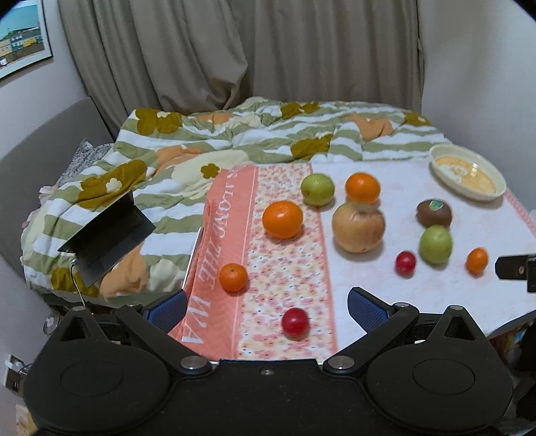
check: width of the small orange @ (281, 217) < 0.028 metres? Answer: No
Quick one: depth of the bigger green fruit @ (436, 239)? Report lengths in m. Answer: Approximately 0.273 metres
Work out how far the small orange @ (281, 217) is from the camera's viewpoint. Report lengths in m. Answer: Approximately 0.341 metres
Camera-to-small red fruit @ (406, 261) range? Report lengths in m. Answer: Approximately 0.283 metres
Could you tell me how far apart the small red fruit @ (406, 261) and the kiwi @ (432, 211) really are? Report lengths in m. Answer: Approximately 0.107 metres
